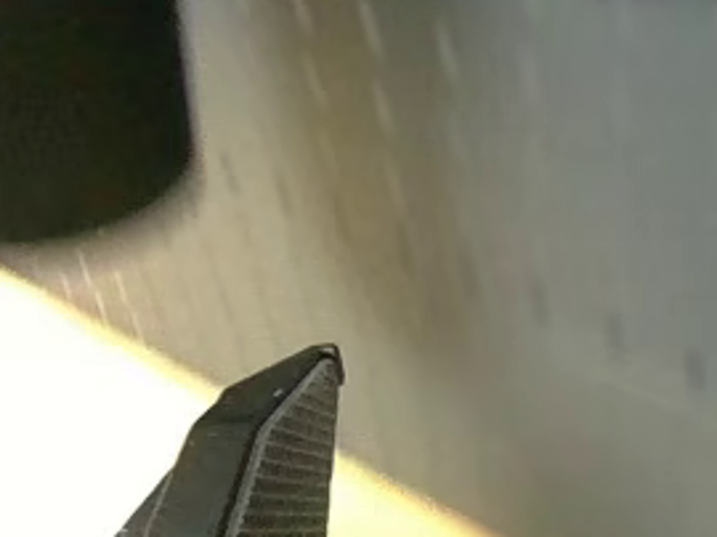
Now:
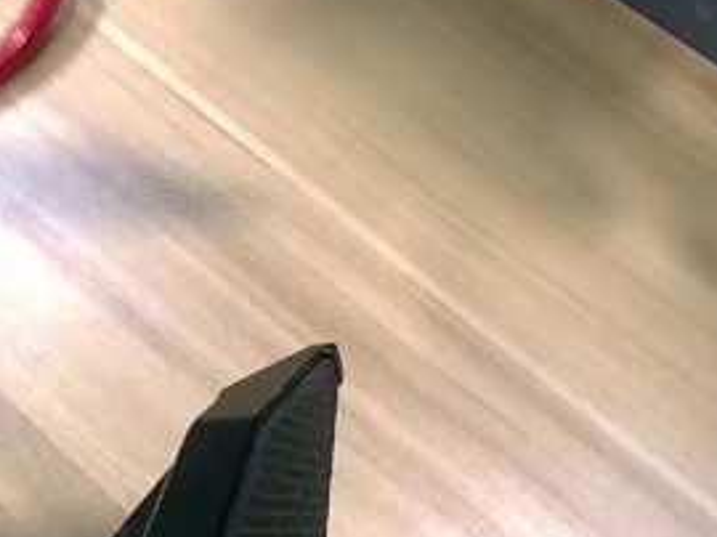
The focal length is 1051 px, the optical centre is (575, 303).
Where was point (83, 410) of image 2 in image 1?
out of view
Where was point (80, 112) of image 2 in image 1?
out of view
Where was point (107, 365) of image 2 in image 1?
out of view
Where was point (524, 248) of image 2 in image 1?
out of view
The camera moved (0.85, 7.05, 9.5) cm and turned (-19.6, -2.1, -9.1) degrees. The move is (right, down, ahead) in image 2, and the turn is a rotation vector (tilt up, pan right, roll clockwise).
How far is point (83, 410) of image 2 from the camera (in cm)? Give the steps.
Same point in image 1: out of view, so can't triangulate
Depth by eye ≈ 22.8 cm
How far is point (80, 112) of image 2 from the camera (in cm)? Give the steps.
Same point in image 1: out of view, so can't triangulate
Depth by eye ≈ 25.5 cm
